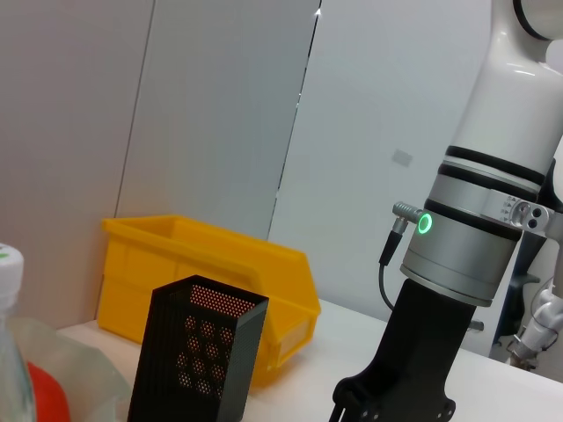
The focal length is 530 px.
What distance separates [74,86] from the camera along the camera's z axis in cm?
50.2

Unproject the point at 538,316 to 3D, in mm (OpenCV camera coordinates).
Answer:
(915, 363, 1884)

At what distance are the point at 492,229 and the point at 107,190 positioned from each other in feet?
1.32

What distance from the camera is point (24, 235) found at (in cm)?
49.5

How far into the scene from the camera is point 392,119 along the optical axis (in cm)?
89.1

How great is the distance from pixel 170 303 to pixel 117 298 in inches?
7.76

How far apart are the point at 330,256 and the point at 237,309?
0.49 m

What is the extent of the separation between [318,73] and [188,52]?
13.64 inches

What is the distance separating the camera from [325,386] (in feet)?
1.89

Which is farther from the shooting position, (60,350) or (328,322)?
(328,322)

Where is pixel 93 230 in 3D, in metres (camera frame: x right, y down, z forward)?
(-0.194, 0.019, 0.574)

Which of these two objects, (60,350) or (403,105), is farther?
(403,105)

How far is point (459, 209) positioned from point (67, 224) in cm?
38.5

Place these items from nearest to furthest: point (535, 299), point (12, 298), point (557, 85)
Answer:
point (12, 298) < point (557, 85) < point (535, 299)

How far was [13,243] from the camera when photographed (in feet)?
1.60

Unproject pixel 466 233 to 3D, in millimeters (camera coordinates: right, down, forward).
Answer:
(112, 12, 317)

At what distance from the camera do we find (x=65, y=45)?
0.48 meters

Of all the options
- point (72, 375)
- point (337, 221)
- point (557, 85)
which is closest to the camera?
point (557, 85)

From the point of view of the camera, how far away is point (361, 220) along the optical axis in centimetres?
91.6

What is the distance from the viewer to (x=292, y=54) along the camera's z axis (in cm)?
88.0

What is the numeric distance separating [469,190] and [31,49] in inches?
14.42

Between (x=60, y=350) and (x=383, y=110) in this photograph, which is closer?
(x=60, y=350)

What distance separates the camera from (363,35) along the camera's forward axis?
90.3cm
